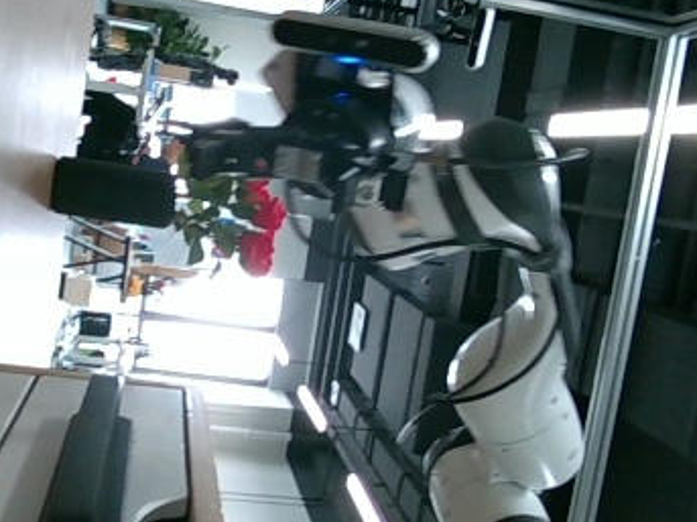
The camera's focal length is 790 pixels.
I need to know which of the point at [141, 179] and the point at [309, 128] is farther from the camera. Seen from the camera, of the point at [141, 179] and the point at [309, 128] the further one is the point at [141, 179].
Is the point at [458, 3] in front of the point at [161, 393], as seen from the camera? No
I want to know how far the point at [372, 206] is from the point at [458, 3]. In the real scene, the point at [372, 206] and the point at [458, 3] are separated by 103.2 cm, point to point.
